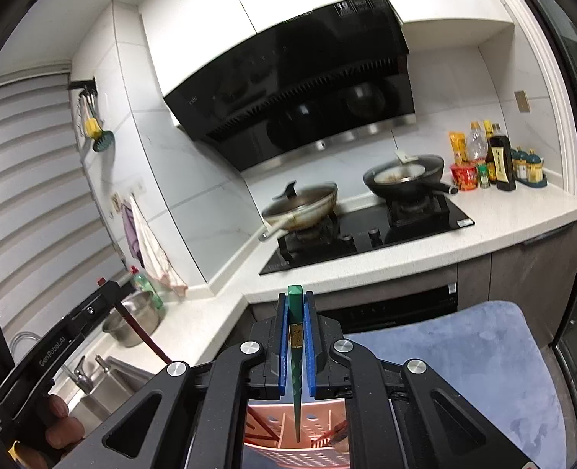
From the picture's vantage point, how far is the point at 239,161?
3.625 ft

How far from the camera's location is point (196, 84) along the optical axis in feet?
2.294

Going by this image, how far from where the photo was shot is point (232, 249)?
39.86 inches

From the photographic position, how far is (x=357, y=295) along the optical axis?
66.0 cm

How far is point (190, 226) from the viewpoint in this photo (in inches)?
32.17

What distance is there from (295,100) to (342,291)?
729 mm

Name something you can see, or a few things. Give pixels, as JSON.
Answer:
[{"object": "green chopstick", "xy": [296, 367]}]

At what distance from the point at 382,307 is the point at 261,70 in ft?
2.852

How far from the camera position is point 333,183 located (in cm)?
92.6

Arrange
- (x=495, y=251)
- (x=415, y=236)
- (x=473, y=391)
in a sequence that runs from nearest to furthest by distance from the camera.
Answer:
(x=473, y=391) < (x=495, y=251) < (x=415, y=236)

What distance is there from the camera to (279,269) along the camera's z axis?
83.0 cm

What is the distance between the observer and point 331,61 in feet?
2.039

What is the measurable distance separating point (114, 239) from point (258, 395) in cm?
118.6

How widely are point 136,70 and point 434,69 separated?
4.269ft

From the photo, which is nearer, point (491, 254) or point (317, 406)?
point (317, 406)

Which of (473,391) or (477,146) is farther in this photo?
(477,146)

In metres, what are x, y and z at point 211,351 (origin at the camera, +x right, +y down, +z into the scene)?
(-0.213, 0.315, 0.567)

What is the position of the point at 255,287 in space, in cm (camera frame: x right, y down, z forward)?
(-11.2, 17.7, 77.9)
